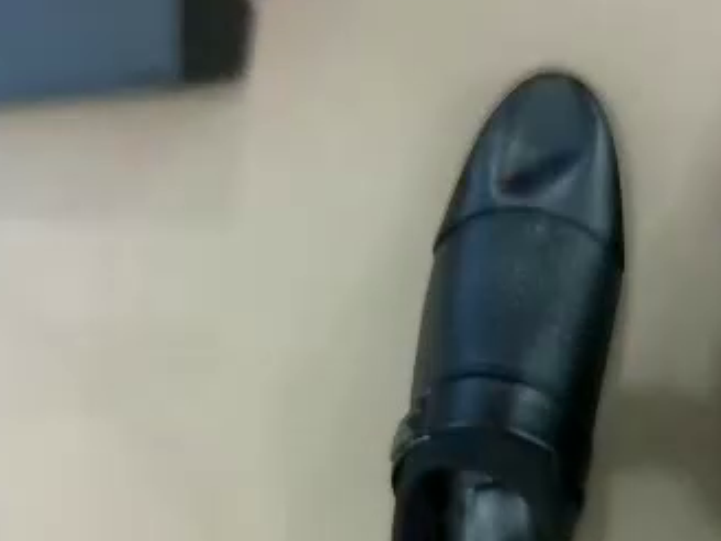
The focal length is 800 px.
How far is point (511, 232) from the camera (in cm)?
32.0
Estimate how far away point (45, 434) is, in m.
0.448
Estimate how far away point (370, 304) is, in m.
0.389
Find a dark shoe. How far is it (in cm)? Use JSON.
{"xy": [493, 445], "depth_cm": 28.0}
